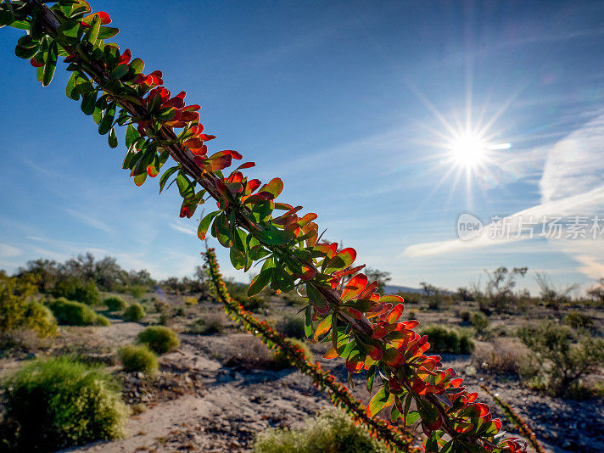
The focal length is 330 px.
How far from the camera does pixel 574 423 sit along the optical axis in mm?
5358

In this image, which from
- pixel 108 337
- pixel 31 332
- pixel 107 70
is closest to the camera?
pixel 107 70

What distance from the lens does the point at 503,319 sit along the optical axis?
17258 mm

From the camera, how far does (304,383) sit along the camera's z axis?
7.32 metres

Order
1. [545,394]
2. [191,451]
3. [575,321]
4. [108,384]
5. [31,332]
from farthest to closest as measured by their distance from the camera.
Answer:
[575,321]
[31,332]
[545,394]
[108,384]
[191,451]

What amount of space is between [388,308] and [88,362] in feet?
27.7

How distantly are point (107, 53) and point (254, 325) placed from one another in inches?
71.8

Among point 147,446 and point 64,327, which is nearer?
point 147,446

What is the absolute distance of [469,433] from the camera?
2.14ft

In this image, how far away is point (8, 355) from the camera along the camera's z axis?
7919 mm

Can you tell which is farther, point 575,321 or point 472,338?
point 575,321

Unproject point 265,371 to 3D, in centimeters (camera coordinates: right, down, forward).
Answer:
(-88, 358, 808)

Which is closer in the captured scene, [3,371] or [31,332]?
[3,371]

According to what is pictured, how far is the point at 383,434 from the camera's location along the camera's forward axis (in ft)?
4.77

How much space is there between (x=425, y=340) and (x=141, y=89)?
752mm

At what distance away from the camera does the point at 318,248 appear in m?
0.63

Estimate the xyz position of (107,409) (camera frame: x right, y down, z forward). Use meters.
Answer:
(-2.69, 2.53, 4.56)

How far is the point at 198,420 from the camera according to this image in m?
5.17

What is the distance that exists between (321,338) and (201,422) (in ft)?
17.8

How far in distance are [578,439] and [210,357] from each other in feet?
26.2

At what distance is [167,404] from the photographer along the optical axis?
5.81 metres

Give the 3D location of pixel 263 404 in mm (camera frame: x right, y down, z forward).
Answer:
(-704, 3266, 6004)

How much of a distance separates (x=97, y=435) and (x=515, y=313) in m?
22.0
